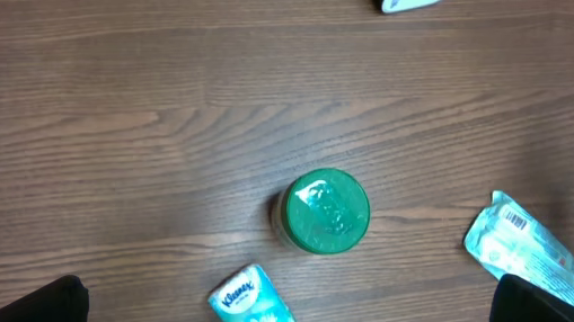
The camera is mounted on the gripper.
I want to know how far the point at 466,2 is from the camera. Tell me briefly.
Depth: 44.6 cm.
Which would the camera see as farther away: the point at 60,104 or the point at 503,35? Answer in a sentence.
The point at 503,35 is further away.
Using depth, how far is the point at 501,217 from the point at 466,2? Answer in a sentence.
I'd say 26.0 cm.
what depth is the point at 501,217 at
Tell me briefly.
Estimated at 37.0 cm.
From the camera, how far is the point at 218,302? Tell me briefly.
29.9 cm or so.
The point at 159,106 is how far from the camera? Answer in a sentence.
Its depth is about 35.6 cm.
